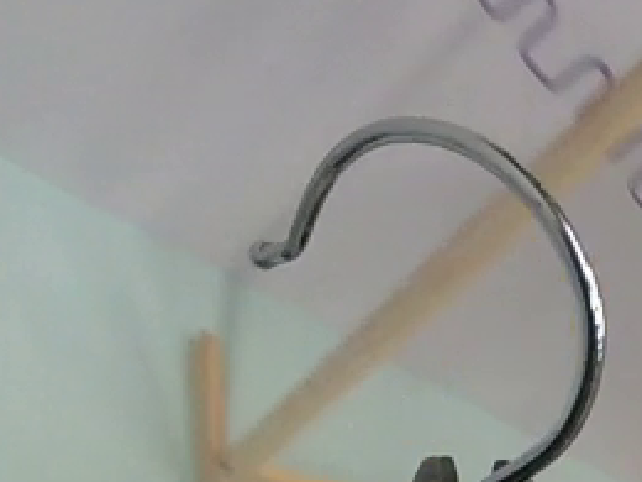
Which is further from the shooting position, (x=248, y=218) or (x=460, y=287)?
(x=248, y=218)

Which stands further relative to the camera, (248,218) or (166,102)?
(248,218)

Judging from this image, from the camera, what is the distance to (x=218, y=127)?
2.527 feet

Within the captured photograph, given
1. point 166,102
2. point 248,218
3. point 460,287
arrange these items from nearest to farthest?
point 460,287 → point 166,102 → point 248,218

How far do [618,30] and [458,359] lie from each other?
1.172 feet

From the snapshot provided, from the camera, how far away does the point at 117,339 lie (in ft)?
2.411

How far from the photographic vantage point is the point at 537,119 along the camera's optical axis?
0.752 metres

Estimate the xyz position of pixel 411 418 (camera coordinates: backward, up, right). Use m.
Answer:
(-0.880, -0.163, 0.083)

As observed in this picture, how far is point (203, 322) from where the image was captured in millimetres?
802

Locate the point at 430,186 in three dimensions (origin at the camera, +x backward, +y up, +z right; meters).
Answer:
(-0.795, 0.044, 0.090)

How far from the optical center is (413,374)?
929mm

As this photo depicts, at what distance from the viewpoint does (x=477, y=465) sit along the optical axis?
89.4cm

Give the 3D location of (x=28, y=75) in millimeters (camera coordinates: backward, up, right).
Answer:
(-749, 114, -203)

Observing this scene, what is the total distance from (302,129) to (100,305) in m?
0.200

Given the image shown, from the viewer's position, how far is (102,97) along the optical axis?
75.8 centimetres

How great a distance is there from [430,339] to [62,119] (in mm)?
368

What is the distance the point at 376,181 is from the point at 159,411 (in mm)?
249

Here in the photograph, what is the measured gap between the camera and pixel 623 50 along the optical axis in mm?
712

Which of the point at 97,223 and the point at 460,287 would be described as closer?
the point at 460,287

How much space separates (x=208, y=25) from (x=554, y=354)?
0.444 meters

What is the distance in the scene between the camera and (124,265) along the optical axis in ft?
2.599

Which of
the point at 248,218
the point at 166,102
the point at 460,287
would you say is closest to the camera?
the point at 460,287

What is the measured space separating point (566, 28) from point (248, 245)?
0.318 meters
